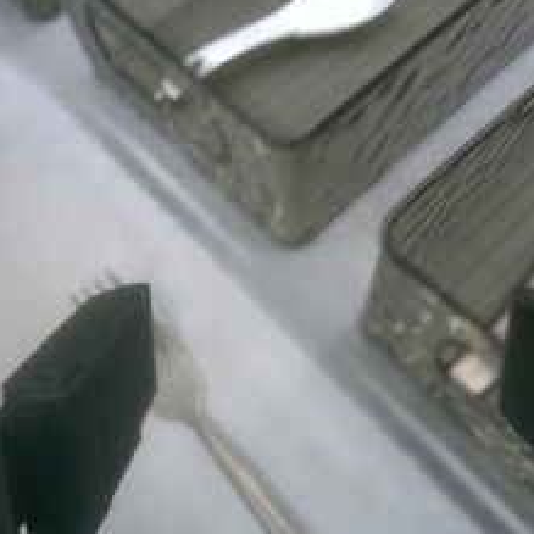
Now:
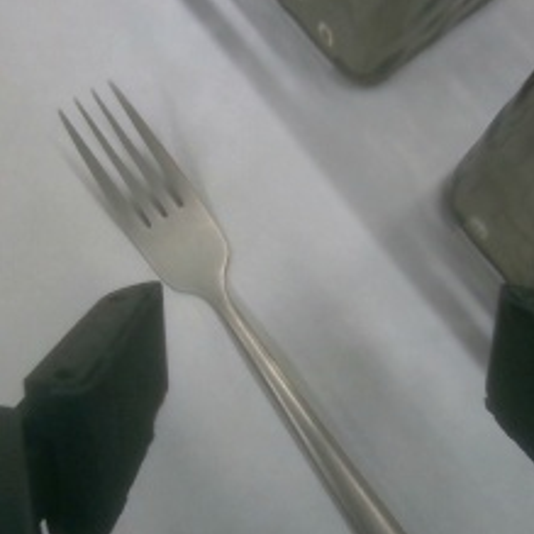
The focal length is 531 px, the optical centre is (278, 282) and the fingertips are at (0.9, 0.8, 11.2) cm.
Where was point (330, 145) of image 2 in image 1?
[274, 294]
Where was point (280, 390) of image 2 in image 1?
[249, 489]
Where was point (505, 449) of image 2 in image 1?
[439, 521]
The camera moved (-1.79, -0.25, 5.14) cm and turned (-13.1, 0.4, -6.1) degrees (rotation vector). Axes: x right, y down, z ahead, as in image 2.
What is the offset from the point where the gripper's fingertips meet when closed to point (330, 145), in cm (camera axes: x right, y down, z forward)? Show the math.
Same point in image 1: (274, 294)
Lens distortion: small
Without the rotation = (274, 294) rotated by (13.1, -0.4, 6.1) degrees = (275, 171)
Disparity in x = 275 - 330 = -55 px
Pixels from centre = 275 - 278 = -3 px
Depth = (focal length * move right - pixels from centre * move ahead) / disparity = (531 * (-1.79) - (-3) * 5.14) / (-55) = (-950.49 - (-15.42)) / (-55) = -935.07 / (-55) = 17.0 cm
Right of the camera = (x - centre x) * depth / focal length = (330 - 278) * 17.0 / 531 = 1.7 cm
Down from the camera = (y - centre y) * depth / focal length = (145 - 282) * 17.0 / 531 = -4.4 cm
Offset = (right, down, depth) - fingertips = (1.7, -4.4, 17.0) - (0.9, 0.8, 11.2) = (0.8, -5.2, 5.8) cm
Between the fingers? no
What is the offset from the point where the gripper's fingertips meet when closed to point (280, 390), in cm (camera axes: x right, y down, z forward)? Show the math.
Same point in image 1: (249, 489)
Lens distortion: small
Without the rotation = (249, 489) rotated by (13.1, -0.4, 6.1) degrees = (233, 355)
Disparity in x = 233 - 280 = -47 px
Pixels from centre = 233 - 278 = -45 px
Depth = (focal length * move right - pixels from centre * move ahead) / disparity = (531 * (-1.79) - (-45) * 5.14) / (-47) = (-950.49 - (-231.3)) / (-47) = -719.19 / (-47) = 15.3 cm
Right of the camera = (x - centre x) * depth / focal length = (280 - 278) * 15.3 / 531 = 0.1 cm
Down from the camera = (y - centre y) * depth / focal length = (390 - 282) * 15.3 / 531 = 3.1 cm
Offset = (right, down, depth) - fingertips = (0.1, 3.1, 15.3) - (0.9, 0.8, 11.2) = (-0.8, 2.3, 4.1) cm
Between the fingers? no
